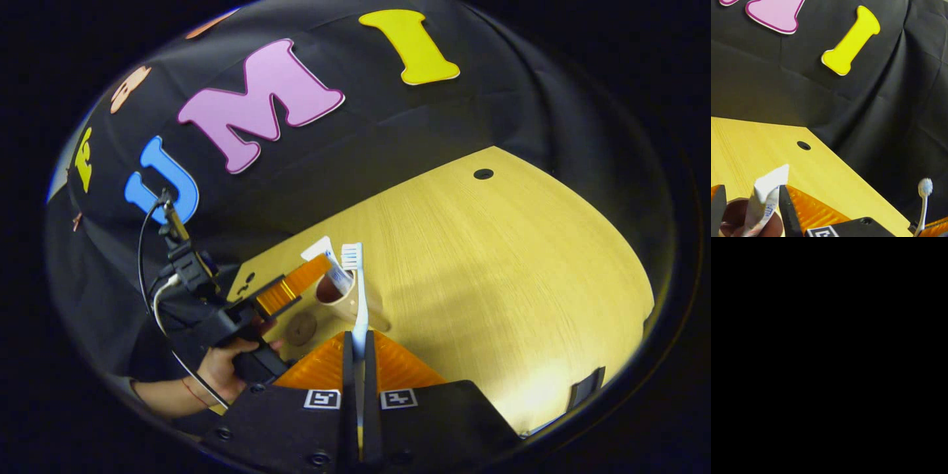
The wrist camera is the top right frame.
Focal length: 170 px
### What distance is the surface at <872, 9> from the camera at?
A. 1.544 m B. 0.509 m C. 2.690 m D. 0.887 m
B

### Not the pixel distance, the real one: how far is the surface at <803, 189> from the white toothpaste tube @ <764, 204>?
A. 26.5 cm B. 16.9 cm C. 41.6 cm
A

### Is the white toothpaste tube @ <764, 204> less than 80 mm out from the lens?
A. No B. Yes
A

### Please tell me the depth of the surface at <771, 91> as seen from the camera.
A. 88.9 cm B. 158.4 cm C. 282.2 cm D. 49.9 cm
D

